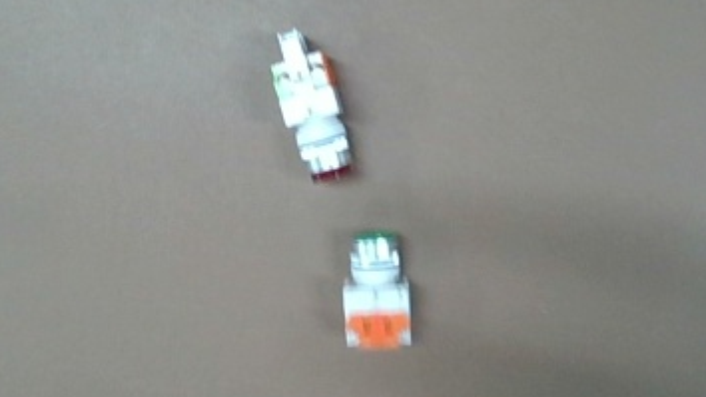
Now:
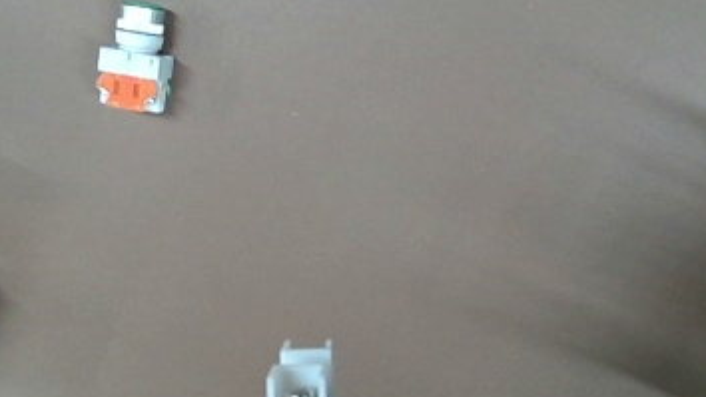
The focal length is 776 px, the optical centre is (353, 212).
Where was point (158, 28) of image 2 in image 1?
[395, 257]
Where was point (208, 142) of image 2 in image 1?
[457, 356]
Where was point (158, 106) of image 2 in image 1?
[409, 336]
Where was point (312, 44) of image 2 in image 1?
[548, 235]
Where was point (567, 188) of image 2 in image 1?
out of view
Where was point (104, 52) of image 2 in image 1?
[348, 295]
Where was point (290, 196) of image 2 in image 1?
[553, 393]
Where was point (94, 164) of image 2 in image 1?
out of view
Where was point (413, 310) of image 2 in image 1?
out of view
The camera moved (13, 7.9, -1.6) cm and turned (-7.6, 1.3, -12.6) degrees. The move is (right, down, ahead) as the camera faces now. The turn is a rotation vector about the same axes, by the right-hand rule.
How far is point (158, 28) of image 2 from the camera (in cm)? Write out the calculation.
In image 1: (395, 257)
Lens distortion: small
Corrected for the turn = (395, 257) rotated by (7.6, -1.3, 12.6) degrees = (378, 161)
Shift in x = 378 - 158 = 220 px
Pixels from centre = 378 - 353 = 25 px
Depth = (focal length × move right - pixels from centre × move ahead) / shift = (776 × 13 - 25 × (-1.6)) / 220 = (10088 - (-40)) / 220 = 10128 / 220 = 46.0 cm
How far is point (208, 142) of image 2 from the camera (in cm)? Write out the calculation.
In image 1: (457, 356)
Lens distortion: small
Corrected for the turn = (457, 356) rotated by (7.6, -1.3, 12.6) degrees = (416, 269)
Shift in x = 416 - 208 = 208 px
Pixels from centre = 416 - 353 = 63 px
Depth = (focal length × move right - pixels from centre × move ahead) / shift = (776 × 13 - 63 × (-1.6)) / 208 = (10088 - (-100.8)) / 208 = 10188.8 / 208 = 49.0 cm
